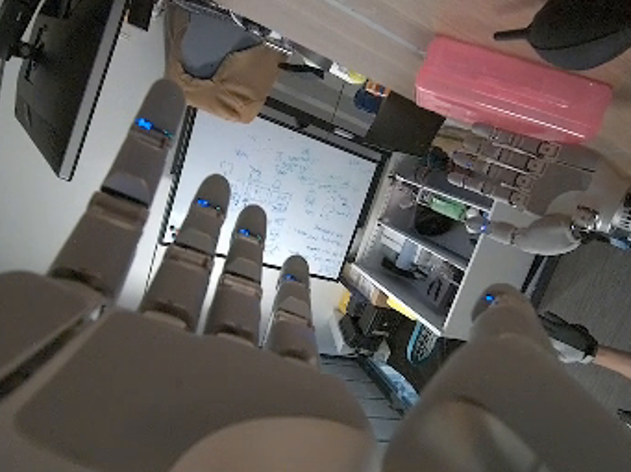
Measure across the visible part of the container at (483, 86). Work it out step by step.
True size ~ 19.7 cm
Opposite edges: (421, 70), (602, 121)
Size in pixels = sqrt((602 - 421)**2 + (121 - 70)**2) = 188 px
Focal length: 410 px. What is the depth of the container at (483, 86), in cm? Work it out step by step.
Distance = focal length * true size / size in pixels = 410 * 19.7 / 188 = 43.0 cm
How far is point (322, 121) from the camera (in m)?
2.42
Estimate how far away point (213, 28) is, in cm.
162.2
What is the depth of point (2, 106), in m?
2.07
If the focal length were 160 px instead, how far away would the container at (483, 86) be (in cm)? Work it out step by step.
Distance = focal length * true size / size in pixels = 160 * 19.7 / 188 = 16.8 cm
